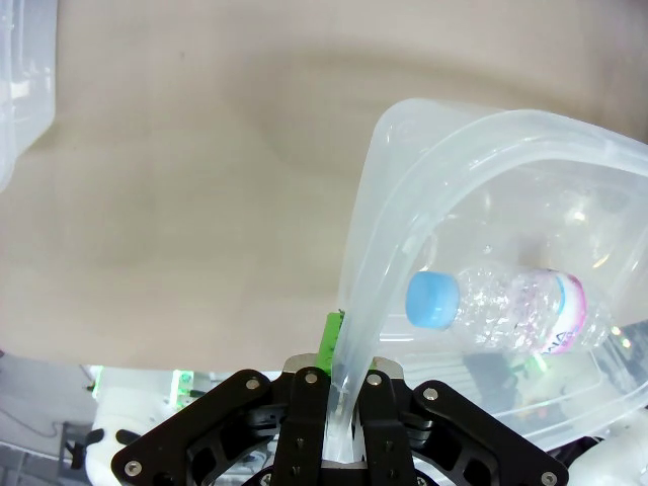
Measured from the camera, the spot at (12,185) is 25.1 centimeters away.
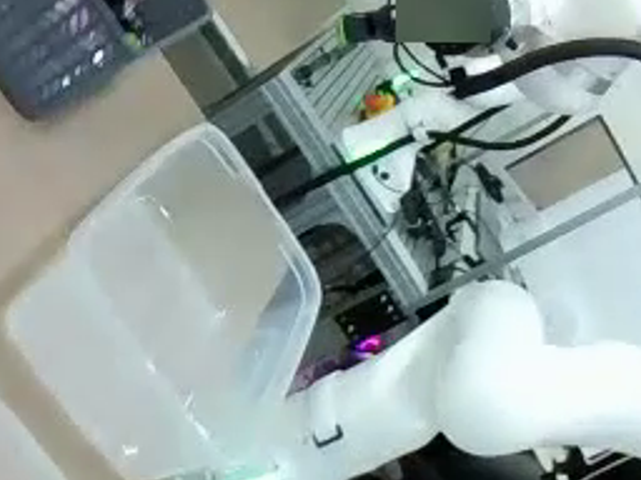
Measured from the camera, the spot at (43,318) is 60.2 centimeters away.
